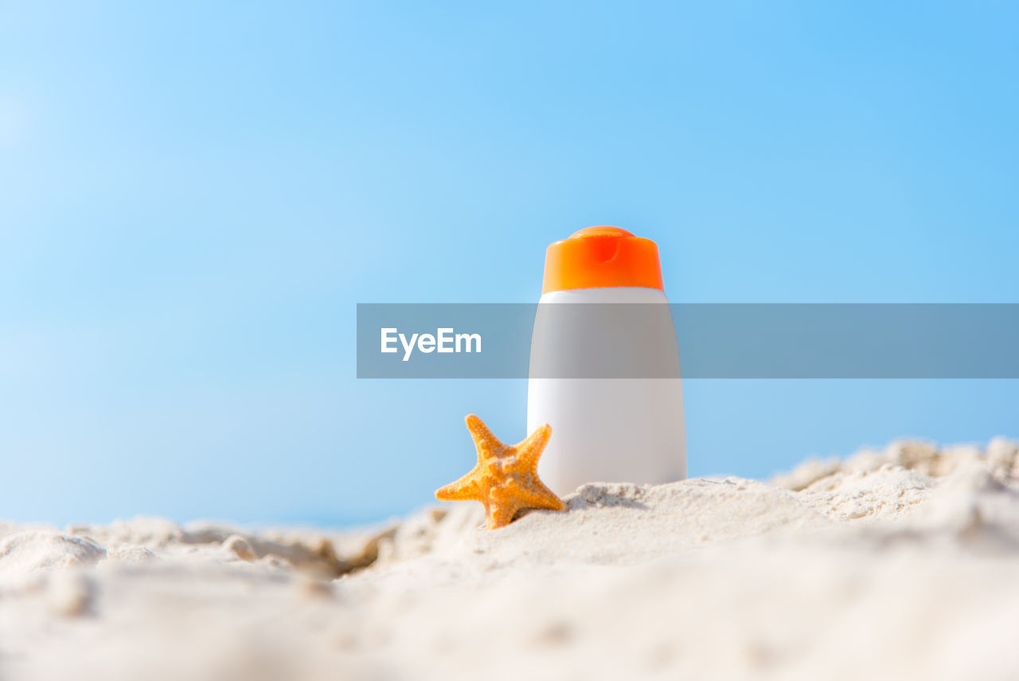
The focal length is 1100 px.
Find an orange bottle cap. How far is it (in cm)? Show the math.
Location: (601, 261)
Edges: (545, 263), (657, 259)
Span in pixels = √((657 − 545)² + (263 − 259)²) = 112 px
True span ≈ 6.5 cm
Distance = focal length × true span ÷ span in pixels = 1100 × 6.5 ÷ 112 = 63.8 cm
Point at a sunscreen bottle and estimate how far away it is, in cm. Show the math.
Location: (607, 365)
Edges: (599, 226), (612, 481)
Span in pixels = √((612 − 599)² + (481 − 226)²) = 255 px
True span ≈ 14.6 cm
Distance = focal length × true span ÷ span in pixels = 1100 × 14.6 ÷ 255 = 63.0 cm
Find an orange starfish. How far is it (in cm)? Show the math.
Location: (503, 476)
Edges: (435, 491), (537, 475)
Span in pixels = √((537 − 435)² + (491 − 475)²) = 103 px
True span ≈ 5.4 cm
Distance = focal length × true span ÷ span in pixels = 1100 × 5.4 ÷ 103 = 57.7 cm
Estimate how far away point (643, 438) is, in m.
0.623
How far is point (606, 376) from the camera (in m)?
0.623
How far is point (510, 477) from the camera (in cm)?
57.5
